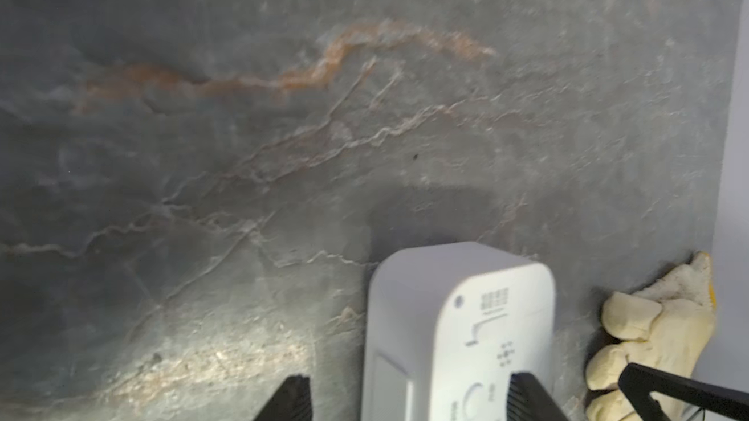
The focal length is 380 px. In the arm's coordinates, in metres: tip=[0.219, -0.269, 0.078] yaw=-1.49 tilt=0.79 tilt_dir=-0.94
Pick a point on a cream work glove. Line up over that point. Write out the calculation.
Cream work glove: pixel (650, 335)
Spot straight below the gripper: (289, 312)
Error right in the picture: about 0.323 m
Error up in the picture: about -0.100 m
Picture right, in the arm's axes = (cos(yaw), sin(yaw)) = (cos(-1.49), sin(-1.49)) = (0.081, -0.997)
Picture up, in the arm's axes = (-sin(yaw), cos(yaw)) = (0.997, 0.081)
Move = error right * picture right + error up * picture up = 0.323 * (0.081, -0.997) + (-0.100) * (0.997, 0.081) = (-0.074, -0.330) m
Target = tip + move = (0.219, -0.269) + (-0.074, -0.330) = (0.145, -0.599) m
Distance to move = sqrt((-0.074)^2 + (-0.330)^2) = 0.338 m
Already lined up (within 0.02 m)? 0.338 >= 0.02, so no
